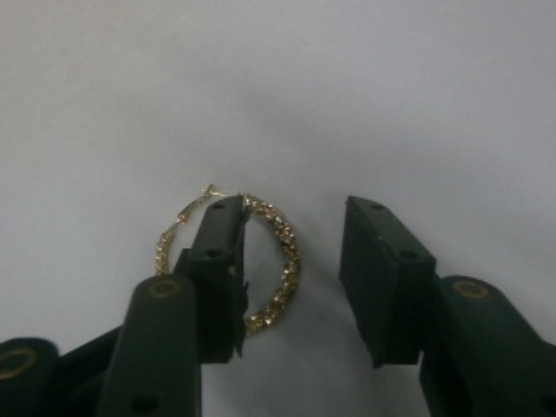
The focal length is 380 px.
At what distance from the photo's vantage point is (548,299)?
0.115 m

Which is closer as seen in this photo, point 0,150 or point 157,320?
point 157,320

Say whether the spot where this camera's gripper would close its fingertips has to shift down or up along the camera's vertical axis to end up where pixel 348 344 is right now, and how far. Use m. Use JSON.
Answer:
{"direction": "down", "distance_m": 0.033}

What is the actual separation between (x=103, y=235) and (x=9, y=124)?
59 mm

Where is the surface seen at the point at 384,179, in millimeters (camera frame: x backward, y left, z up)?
(-126, -35, 9)

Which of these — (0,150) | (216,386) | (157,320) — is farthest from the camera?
(0,150)

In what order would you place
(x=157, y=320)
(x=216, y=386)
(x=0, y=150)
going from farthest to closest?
1. (x=0, y=150)
2. (x=216, y=386)
3. (x=157, y=320)

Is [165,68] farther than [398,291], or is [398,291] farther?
[165,68]

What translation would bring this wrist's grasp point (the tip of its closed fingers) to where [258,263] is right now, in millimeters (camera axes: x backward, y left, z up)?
(-5, 9, -11)

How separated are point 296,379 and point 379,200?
0.061 metres

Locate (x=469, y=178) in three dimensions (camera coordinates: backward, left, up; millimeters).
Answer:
(-126, -62, 10)

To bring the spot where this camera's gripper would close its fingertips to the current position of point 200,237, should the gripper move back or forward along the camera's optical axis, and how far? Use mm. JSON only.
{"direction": "back", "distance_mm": 31}

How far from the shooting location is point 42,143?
13.1cm

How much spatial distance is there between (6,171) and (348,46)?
13.2 cm

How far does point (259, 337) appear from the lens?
0.365ft

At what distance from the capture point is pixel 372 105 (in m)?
0.135

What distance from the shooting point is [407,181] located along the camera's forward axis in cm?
12.6

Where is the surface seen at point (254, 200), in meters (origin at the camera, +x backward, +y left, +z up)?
(-0.124, 0.008, 0.003)

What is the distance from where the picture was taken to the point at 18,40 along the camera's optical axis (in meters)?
0.145

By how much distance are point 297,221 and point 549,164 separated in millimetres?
84

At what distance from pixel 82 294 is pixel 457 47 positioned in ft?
0.512

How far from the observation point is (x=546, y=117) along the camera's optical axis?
13.3cm

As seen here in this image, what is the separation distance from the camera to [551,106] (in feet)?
0.439

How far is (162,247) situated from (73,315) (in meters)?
0.034

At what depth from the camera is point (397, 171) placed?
0.417ft

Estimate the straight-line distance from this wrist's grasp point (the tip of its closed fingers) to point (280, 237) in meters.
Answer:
0.008

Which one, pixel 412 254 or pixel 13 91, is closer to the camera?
pixel 412 254
